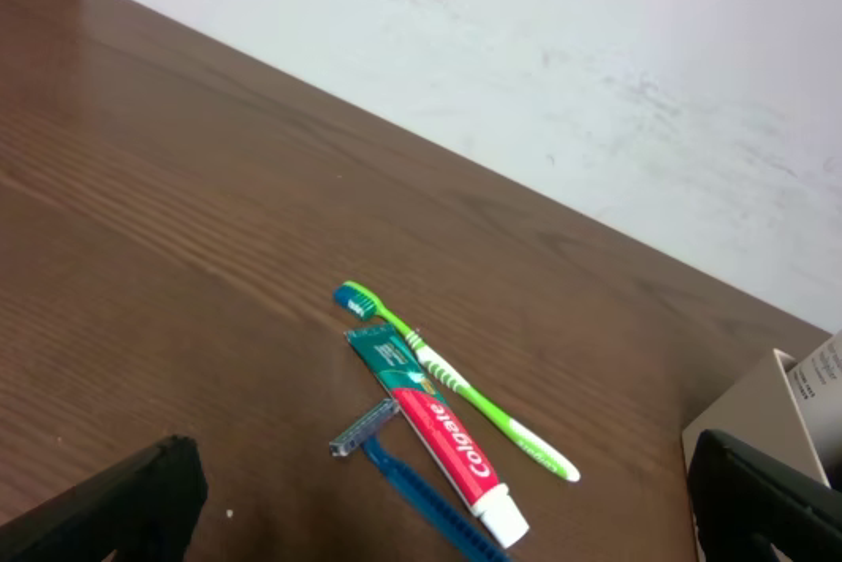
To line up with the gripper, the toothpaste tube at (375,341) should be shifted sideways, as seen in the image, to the right.
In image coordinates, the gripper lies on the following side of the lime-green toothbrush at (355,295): right.
